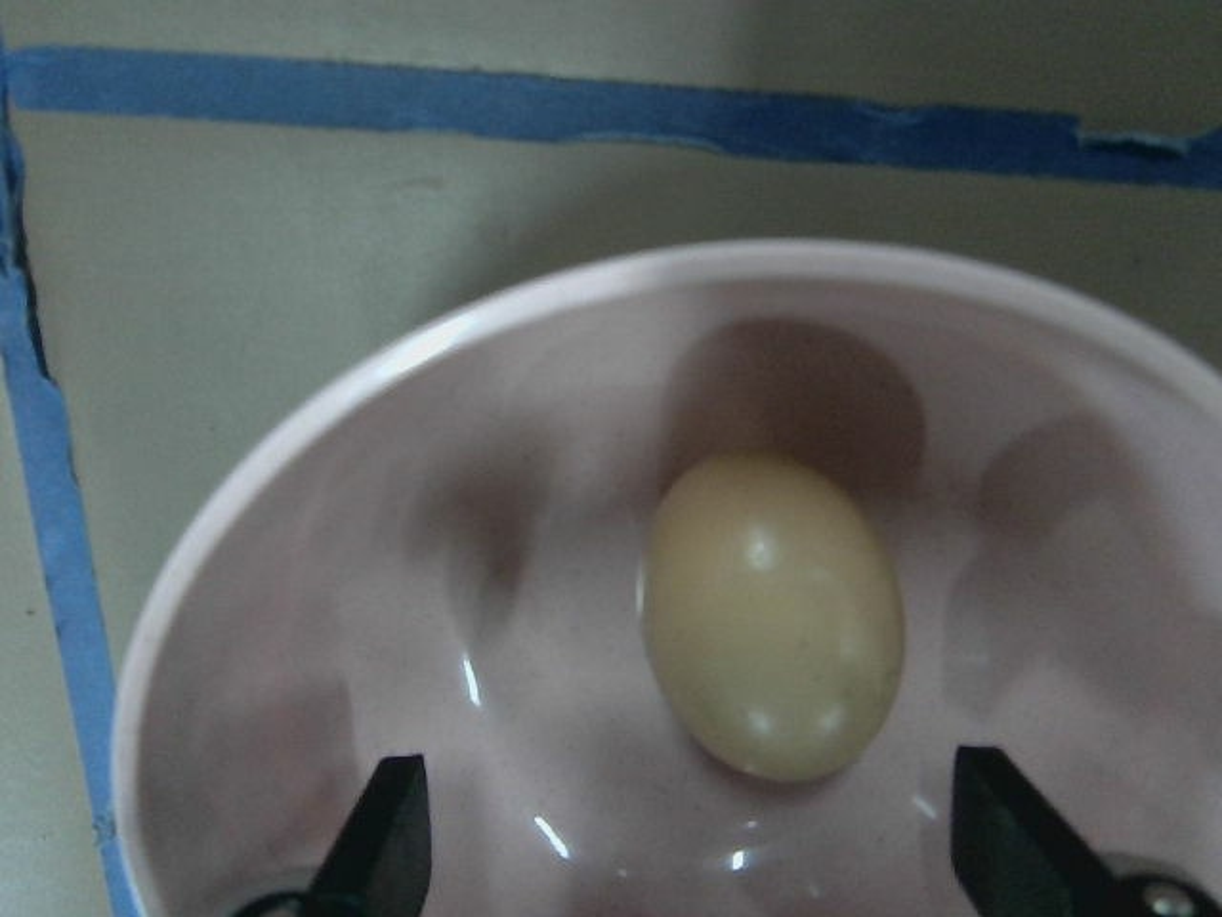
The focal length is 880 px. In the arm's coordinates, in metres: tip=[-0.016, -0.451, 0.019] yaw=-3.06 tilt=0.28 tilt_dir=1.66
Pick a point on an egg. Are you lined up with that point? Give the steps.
Egg: pixel (770, 614)
Spot straight below the gripper: (679, 728)
Gap right in the image ≈ 0.011 m
Gap up in the image ≈ 0.041 m
Image right, in the arm's axes = (cos(yaw), sin(yaw)) = (cos(-3.06), sin(-3.06)) = (-0.997, -0.082)
Image up, in the arm's axes = (-sin(yaw), cos(yaw)) = (0.082, -0.997)
Move = gap right * image right + gap up * image up = 0.011 * (-0.997, -0.082) + 0.041 * (0.082, -0.997) = (-0.008, -0.042) m
Goal = tip + move = (-0.016, -0.451) + (-0.008, -0.042) = (-0.024, -0.493) m
Distance to move = sqrt((-0.008)^2 + (-0.042)^2) = 0.043 m
Lined up (within 0.02 m)? 0.043 >= 0.02, so no
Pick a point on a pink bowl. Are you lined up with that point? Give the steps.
Pink bowl: pixel (247, 575)
Spot straight below the gripper: (679, 728)
Gap right in the image ≈ -0.066 m
Gap up in the image ≈ 0.050 m
Image right, in the arm's axes = (cos(yaw), sin(yaw)) = (cos(-3.06), sin(-3.06)) = (-0.997, -0.082)
Image up, in the arm's axes = (-sin(yaw), cos(yaw)) = (0.082, -0.997)
Move = gap right * image right + gap up * image up = -0.066 * (-0.997, -0.082) + 0.050 * (0.082, -0.997) = (0.070, -0.044) m
Goal = tip + move = (-0.016, -0.451) + (0.070, -0.044) = (0.054, -0.495) m
Distance to move = sqrt(0.070^2 + (-0.044)^2) = 0.083 m
Lined up (within 0.02 m)? 0.083 >= 0.02, so no
